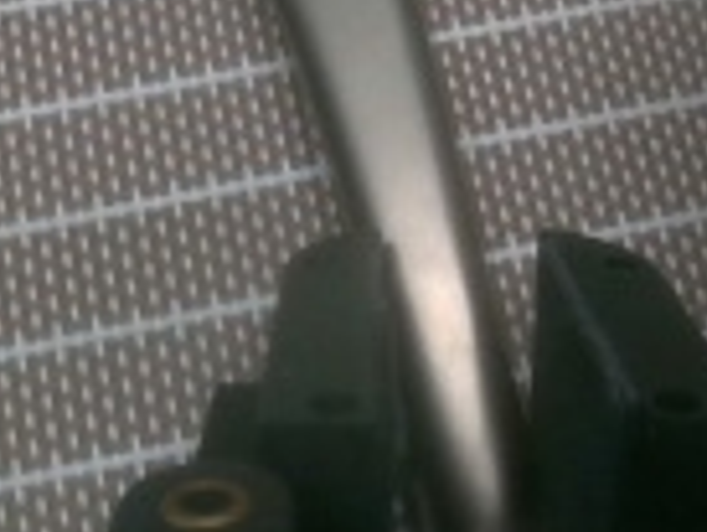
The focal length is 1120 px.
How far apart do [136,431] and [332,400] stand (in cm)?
4.1

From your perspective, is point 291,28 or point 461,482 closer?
point 461,482

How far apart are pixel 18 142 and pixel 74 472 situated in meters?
0.04

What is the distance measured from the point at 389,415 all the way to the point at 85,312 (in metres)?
0.05

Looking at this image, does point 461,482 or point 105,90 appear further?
point 105,90

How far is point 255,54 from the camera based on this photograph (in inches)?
4.73

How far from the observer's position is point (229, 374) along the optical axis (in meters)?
0.11

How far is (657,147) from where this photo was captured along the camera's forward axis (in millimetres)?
119

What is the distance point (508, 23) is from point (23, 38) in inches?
2.06

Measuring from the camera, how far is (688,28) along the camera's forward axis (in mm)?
123

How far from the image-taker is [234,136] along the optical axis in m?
0.12

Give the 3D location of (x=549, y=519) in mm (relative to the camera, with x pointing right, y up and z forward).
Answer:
(15, -20, 89)

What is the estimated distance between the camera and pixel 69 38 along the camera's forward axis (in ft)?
0.39

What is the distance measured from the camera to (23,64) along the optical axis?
0.390ft

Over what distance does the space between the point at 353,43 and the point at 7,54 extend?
1.45 inches

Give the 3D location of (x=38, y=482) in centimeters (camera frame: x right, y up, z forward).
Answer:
(-3.0, -2.1, 10.8)

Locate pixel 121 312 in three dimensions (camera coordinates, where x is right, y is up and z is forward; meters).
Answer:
(-0.023, -0.005, 0.112)

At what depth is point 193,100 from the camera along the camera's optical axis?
11.8 cm

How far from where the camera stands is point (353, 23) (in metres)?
0.12

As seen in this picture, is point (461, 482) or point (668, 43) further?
point (668, 43)
